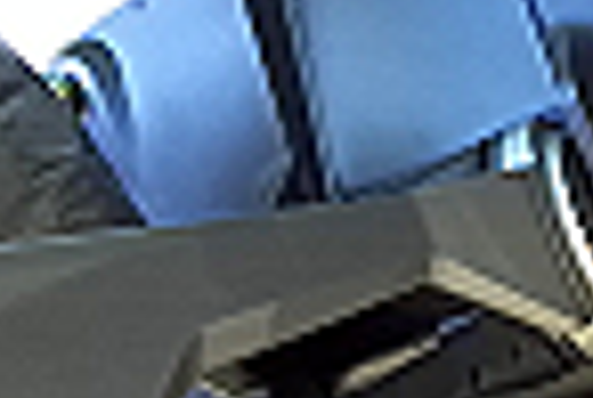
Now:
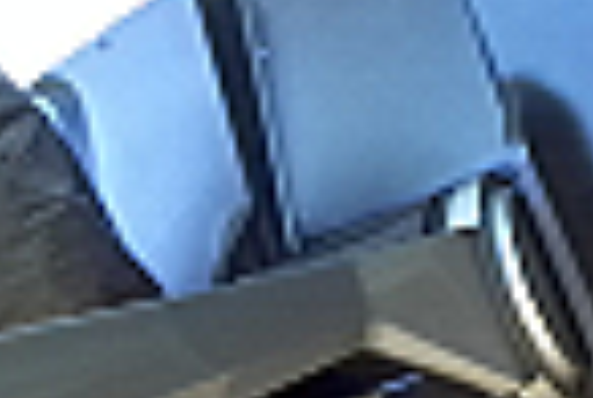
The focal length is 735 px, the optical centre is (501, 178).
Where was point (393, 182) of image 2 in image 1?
[437, 134]
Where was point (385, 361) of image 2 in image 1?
[447, 296]
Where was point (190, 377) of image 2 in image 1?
[269, 293]
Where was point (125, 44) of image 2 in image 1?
[159, 3]
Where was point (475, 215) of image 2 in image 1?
[527, 156]
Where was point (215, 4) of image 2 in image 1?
out of view
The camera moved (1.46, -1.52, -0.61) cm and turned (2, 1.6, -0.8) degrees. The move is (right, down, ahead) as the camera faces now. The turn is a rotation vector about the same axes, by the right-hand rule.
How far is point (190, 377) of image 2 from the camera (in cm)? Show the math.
Same point in image 1: (269, 293)
Lens distortion: small
With the camera's turn undone = (269, 293) rotated by (-2, -1.6, 0.8) degrees = (243, 317)
Shift in y = 317 − 377 = -60 px
Pixels from centre = 317 − 178 = 139 px
Depth = (focal length × move down − pixels from centre × move ahead) / shift = (735 × (-1.52) − 139 × (-0.61)) / (-60) = (-1117.2 − (-84.79)) / (-60) = -1032.41 / (-60) = 17.2 cm
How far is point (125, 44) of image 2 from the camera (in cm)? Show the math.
Same point in image 1: (159, 3)
Lens distortion: small
With the camera's turn undone = (159, 3) rotated by (-2, -1.6, 0.8) degrees = (139, 23)
Shift in y = 23 − 44 = -21 px
Pixels from centre = 23 − 178 = -155 px
Depth = (focal length × move down − pixels from centre × move ahead) / shift = (735 × (-1.52) − (-155) × (-0.61)) / (-21) = (-1117.2 − 94.55) / (-21) = -1211.75 / (-21) = 57.7 cm
